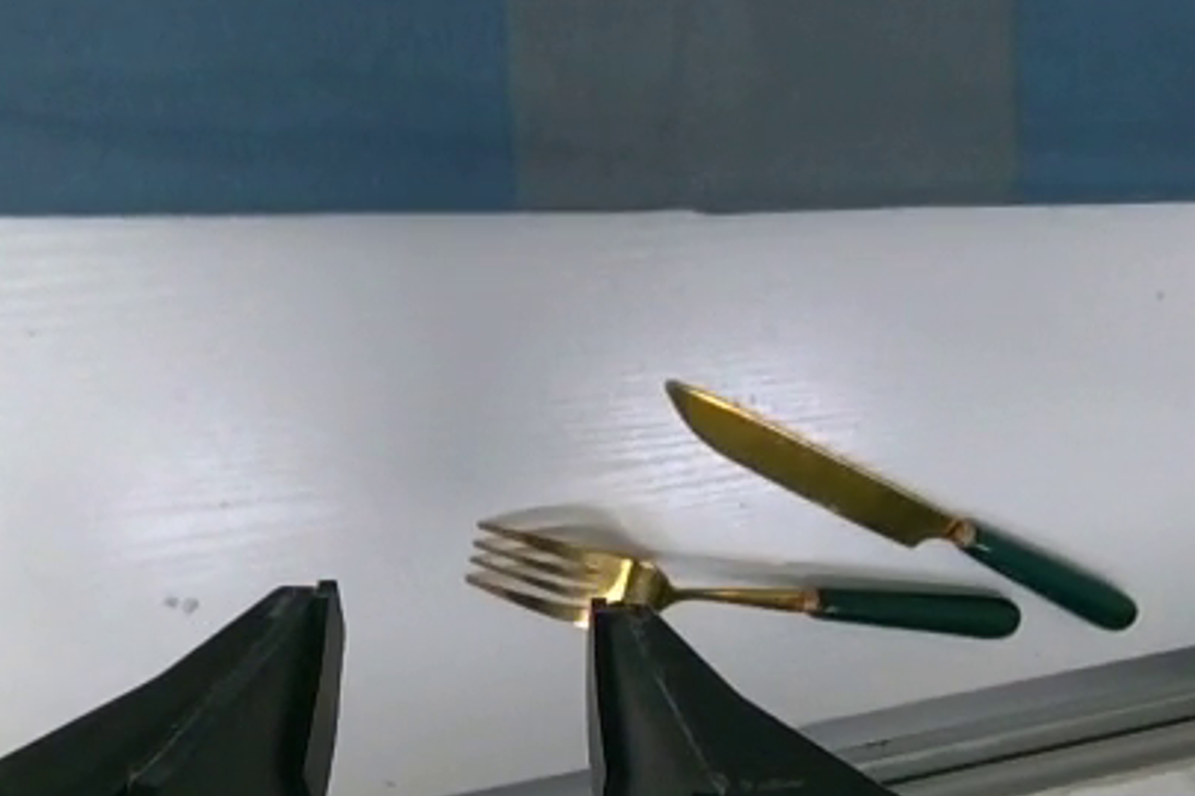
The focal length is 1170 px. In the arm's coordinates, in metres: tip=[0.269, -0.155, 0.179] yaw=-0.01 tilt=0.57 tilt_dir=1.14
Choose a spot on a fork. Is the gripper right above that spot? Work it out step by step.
Fork: pixel (533, 569)
Spot straight below the gripper: (320, 330)
Gap right in the image ≈ 0.058 m
Gap up in the image ≈ -0.073 m
Image right, in the arm's axes = (cos(yaw), sin(yaw)) = (cos(-0.01), sin(-0.01)) = (1.000, -0.010)
Image up, in the arm's axes = (-sin(yaw), cos(yaw)) = (0.010, 1.000)
Move = gap right · image right + gap up · image up = 0.058 · (1.000, -0.010) + (-0.073) · (0.010, 1.000) = (0.057, -0.074) m
Goal = tip + move = (0.269, -0.155) + (0.057, -0.074) = (0.326, -0.229) m
Length of the move = √(0.057² + (-0.074)²) = 0.093 m
Lined up (within 0.02 m)? 0.093 ≥ 0.02, so no
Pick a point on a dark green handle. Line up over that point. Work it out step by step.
Dark green handle: pixel (1007, 554)
Spot straight below the gripper: (320, 330)
Gap right in the image ≈ 0.220 m
Gap up in the image ≈ -0.086 m
Image right, in the arm's axes = (cos(yaw), sin(yaw)) = (cos(-0.01), sin(-0.01)) = (1.000, -0.010)
Image up, in the arm's axes = (-sin(yaw), cos(yaw)) = (0.010, 1.000)
Move = gap right · image right + gap up · image up = 0.220 · (1.000, -0.010) + (-0.086) · (0.010, 1.000) = (0.219, -0.088) m
Goal = tip + move = (0.269, -0.155) + (0.219, -0.088) = (0.488, -0.243) m
Length of the move = √(0.219² + (-0.088)²) = 0.236 m
Lined up before moving (within 0.02 m)? 0.236 ≥ 0.02, so no
